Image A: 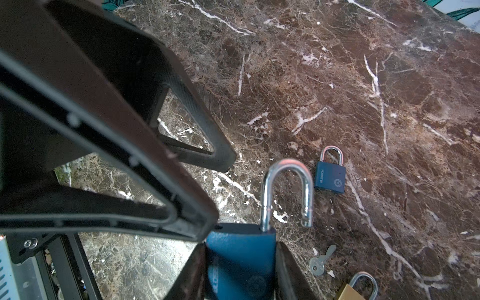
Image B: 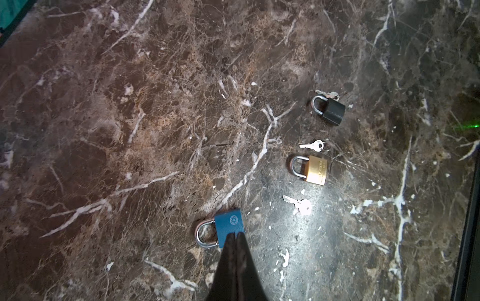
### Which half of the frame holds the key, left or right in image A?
right

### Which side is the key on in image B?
right

